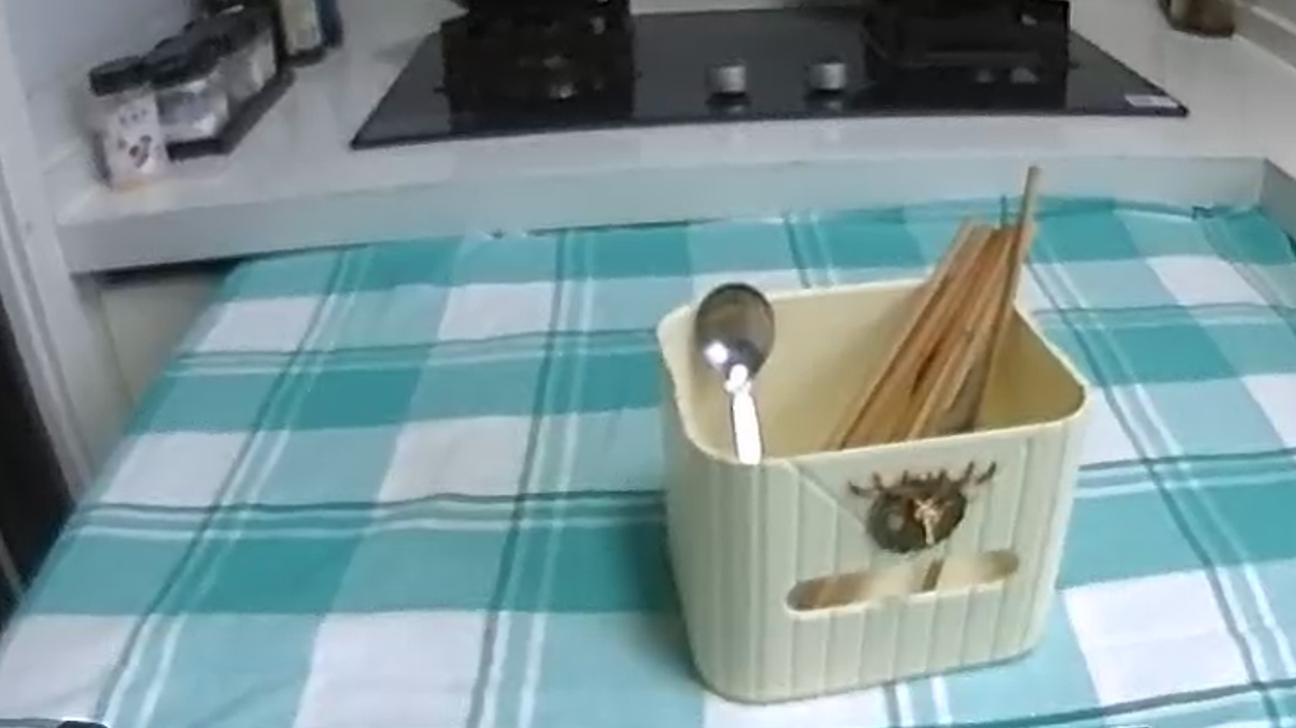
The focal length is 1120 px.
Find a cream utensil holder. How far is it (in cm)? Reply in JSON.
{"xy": [885, 562], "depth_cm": 41.2}
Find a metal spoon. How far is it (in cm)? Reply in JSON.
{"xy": [735, 318], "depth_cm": 48.1}
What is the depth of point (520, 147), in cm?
88.7
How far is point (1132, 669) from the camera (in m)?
0.438
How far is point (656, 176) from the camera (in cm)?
82.8
